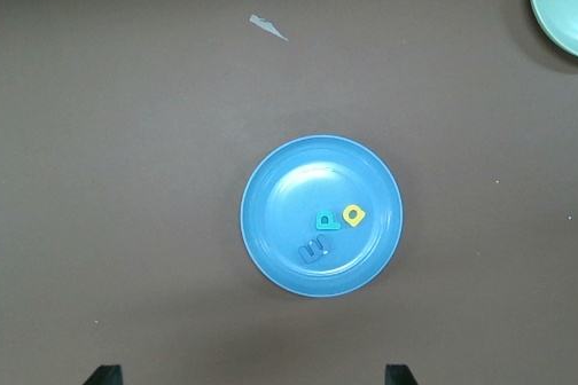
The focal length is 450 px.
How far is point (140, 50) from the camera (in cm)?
54.9
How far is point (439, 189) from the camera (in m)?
0.567
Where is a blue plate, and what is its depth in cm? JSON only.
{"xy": [319, 253], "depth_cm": 55.5}
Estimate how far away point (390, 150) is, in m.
0.563
